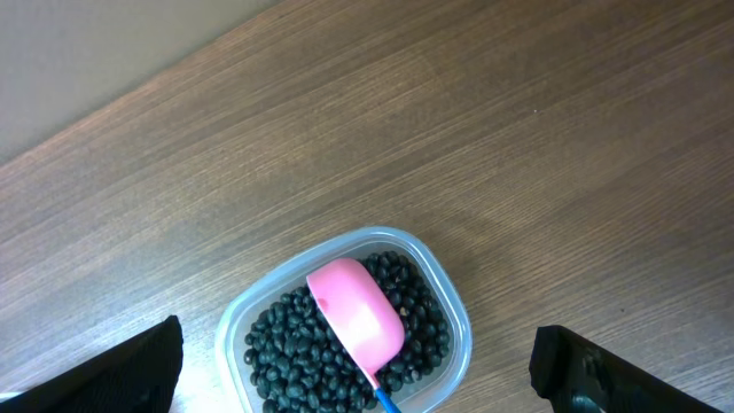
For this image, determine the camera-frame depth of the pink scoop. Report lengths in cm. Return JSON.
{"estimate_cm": 21.4}
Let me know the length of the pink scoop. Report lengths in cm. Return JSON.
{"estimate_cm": 6.9}
